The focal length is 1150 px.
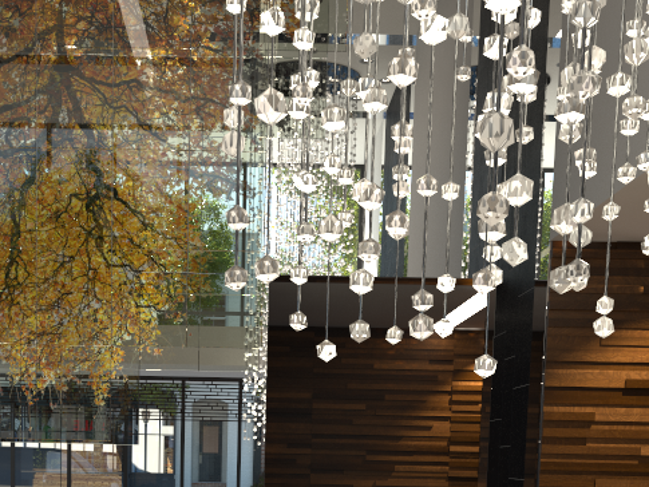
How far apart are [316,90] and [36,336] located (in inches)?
101

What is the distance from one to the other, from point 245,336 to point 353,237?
4.54 ft

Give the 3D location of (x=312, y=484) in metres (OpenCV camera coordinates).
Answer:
(-0.09, 2.17, 10.74)

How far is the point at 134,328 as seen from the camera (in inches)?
277

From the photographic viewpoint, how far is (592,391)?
6702mm

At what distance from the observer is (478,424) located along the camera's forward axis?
1093 centimetres

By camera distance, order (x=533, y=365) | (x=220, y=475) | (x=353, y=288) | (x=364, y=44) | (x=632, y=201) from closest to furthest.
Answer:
1. (x=364, y=44)
2. (x=353, y=288)
3. (x=632, y=201)
4. (x=533, y=365)
5. (x=220, y=475)

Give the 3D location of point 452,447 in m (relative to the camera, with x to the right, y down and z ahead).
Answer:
(1.22, 1.84, 10.86)

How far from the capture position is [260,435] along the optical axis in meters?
7.89

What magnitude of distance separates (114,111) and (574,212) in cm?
568

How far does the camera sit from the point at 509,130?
1586 millimetres

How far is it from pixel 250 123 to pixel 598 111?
210cm

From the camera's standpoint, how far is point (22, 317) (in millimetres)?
7014

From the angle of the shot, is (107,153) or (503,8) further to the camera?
(107,153)

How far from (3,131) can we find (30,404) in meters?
1.59

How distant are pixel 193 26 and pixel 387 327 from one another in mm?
4307

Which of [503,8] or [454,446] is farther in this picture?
[454,446]

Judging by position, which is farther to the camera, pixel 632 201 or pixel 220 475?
pixel 220 475

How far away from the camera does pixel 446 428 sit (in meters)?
10.9

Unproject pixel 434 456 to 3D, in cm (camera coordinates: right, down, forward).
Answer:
(105, 192, 1084)

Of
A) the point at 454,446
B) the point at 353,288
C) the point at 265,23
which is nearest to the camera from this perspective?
the point at 265,23

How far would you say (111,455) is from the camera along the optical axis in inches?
307

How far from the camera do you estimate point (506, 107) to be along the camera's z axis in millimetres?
2080
